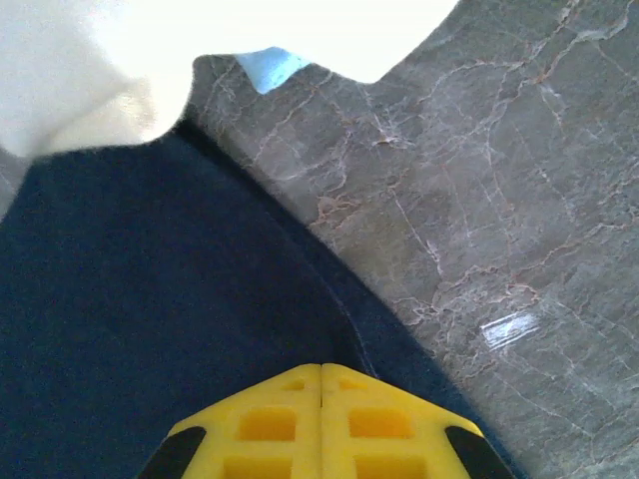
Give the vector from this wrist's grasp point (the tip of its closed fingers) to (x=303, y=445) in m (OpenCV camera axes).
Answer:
(-0.004, -0.003, -0.033)

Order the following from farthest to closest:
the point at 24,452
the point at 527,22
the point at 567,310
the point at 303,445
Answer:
the point at 24,452, the point at 567,310, the point at 527,22, the point at 303,445

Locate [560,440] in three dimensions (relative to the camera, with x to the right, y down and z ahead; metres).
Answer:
(0.084, 0.073, 0.137)

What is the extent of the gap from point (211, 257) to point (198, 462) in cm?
8.1

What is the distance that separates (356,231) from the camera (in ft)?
0.409

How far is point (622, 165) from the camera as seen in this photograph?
0.363 feet

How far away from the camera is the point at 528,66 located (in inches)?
4.19

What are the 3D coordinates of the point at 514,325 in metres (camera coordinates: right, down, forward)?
(0.063, 0.029, 0.128)

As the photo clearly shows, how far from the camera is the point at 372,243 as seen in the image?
125 millimetres

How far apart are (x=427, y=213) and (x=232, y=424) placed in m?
0.082

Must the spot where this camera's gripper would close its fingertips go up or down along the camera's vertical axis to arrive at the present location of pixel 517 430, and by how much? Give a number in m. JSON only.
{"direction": "down", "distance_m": 0.034}

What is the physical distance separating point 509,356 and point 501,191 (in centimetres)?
5.7

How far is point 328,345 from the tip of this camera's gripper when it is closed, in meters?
0.038

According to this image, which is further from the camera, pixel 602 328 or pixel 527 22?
pixel 602 328

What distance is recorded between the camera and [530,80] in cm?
10.7

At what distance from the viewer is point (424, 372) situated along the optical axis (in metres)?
0.135

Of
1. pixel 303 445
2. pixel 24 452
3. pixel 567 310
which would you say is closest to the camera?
pixel 303 445

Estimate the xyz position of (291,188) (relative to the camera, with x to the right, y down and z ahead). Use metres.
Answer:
(-0.010, -0.015, 0.123)

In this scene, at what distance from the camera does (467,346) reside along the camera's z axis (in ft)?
0.431

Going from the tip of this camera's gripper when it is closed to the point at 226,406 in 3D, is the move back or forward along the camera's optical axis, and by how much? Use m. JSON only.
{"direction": "back", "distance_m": 0.024}

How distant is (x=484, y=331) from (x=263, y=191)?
86 mm

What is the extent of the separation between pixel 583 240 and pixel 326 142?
0.084 m

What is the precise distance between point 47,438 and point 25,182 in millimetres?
95

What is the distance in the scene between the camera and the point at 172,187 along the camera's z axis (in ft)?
0.413

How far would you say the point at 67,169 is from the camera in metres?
0.127

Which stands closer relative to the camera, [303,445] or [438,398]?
[303,445]

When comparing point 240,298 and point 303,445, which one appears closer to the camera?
point 303,445
